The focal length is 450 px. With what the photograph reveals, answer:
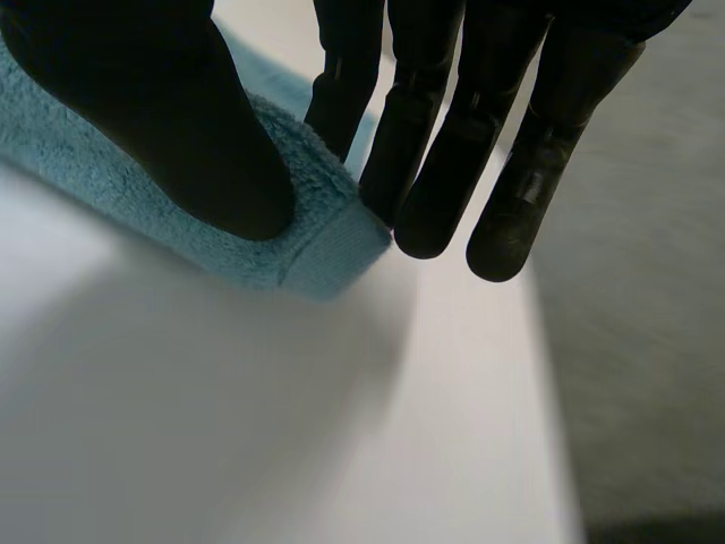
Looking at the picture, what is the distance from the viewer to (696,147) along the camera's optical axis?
0.55 metres

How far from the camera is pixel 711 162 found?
21.93 inches

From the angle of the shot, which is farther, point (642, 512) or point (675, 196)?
point (642, 512)

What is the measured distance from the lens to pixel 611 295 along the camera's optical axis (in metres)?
0.69

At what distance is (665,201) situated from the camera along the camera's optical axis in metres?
0.59

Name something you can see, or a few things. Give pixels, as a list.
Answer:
- table (228, 431)

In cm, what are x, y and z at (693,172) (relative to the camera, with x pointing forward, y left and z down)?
(56.7, -43.0, -12.3)

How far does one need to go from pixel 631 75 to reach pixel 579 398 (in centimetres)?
55.3

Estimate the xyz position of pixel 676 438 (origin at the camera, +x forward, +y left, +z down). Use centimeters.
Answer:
(80.4, -57.9, 30.9)

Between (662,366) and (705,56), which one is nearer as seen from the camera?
(705,56)

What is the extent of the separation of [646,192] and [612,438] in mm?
503

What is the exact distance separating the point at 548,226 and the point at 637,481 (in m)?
0.61

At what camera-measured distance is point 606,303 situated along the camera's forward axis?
2.275 feet

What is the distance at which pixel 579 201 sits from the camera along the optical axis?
24.38 inches

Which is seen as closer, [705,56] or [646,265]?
[705,56]

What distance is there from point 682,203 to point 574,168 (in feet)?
0.49

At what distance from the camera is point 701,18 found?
486mm

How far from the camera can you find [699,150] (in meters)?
0.55
